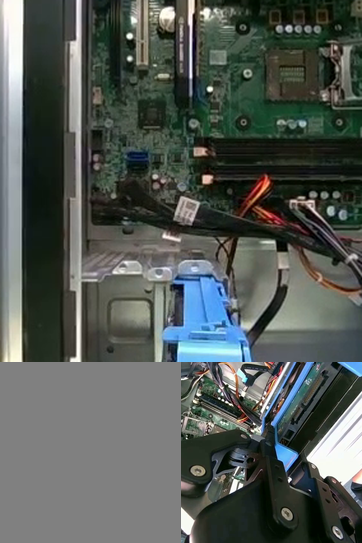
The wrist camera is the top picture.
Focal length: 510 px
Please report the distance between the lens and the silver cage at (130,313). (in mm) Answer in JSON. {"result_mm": 402}
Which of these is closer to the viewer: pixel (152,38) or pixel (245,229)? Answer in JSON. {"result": "pixel (245,229)"}
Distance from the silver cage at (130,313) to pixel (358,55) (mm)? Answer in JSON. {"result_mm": 272}
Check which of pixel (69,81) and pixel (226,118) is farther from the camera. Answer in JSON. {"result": "pixel (226,118)"}
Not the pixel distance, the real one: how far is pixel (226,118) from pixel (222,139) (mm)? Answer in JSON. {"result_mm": 19}
